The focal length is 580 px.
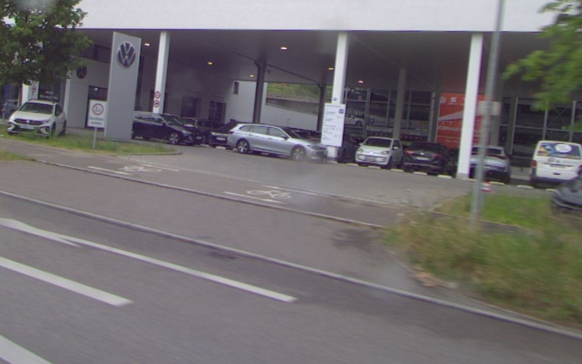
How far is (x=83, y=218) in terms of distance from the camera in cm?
917

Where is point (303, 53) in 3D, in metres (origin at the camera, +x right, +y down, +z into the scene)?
(0.72, -7.75, 36.48)

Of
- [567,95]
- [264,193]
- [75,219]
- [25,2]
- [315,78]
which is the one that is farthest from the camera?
[315,78]

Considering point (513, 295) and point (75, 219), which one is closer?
point (513, 295)

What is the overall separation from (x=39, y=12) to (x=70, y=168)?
43.0 ft

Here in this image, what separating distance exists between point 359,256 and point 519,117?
5372 cm

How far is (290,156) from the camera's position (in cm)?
2687

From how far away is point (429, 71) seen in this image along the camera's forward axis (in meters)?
40.0

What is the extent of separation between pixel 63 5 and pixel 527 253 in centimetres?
2253

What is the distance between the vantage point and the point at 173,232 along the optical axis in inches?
356

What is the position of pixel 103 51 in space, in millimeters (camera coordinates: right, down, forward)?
(-16212, -10794, 47875)

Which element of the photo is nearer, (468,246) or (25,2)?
(468,246)

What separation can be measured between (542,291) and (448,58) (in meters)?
27.9

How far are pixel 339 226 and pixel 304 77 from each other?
136ft

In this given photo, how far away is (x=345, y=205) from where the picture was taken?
44.1 feet

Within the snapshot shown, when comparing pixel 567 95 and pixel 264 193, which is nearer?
pixel 567 95

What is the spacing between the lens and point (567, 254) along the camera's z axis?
7.98 meters

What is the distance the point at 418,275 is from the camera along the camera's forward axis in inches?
330

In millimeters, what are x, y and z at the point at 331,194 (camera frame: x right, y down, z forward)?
(975, 290, 15294)

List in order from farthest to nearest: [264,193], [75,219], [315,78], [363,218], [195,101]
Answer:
[195,101] → [315,78] → [264,193] → [363,218] → [75,219]

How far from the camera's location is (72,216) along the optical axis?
30.7 feet

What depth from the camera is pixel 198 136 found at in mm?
29326

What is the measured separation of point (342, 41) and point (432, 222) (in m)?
19.3
